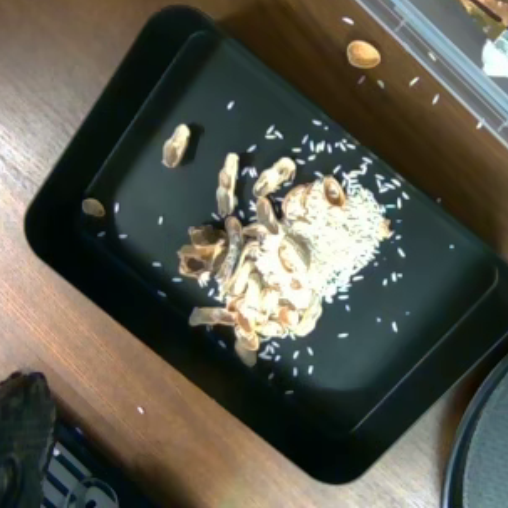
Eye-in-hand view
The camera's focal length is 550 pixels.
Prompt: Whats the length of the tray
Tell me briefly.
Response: Estimated 27.4 cm.

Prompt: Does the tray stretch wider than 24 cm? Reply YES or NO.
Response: NO

